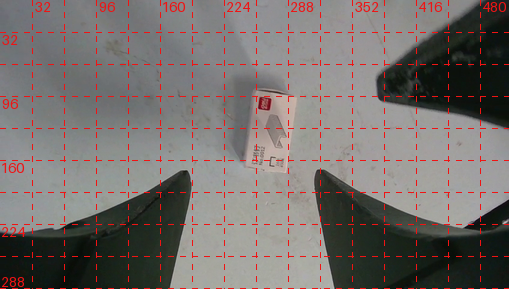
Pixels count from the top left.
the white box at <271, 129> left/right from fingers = right 1.3 cm
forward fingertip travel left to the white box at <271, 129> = 4.0 cm
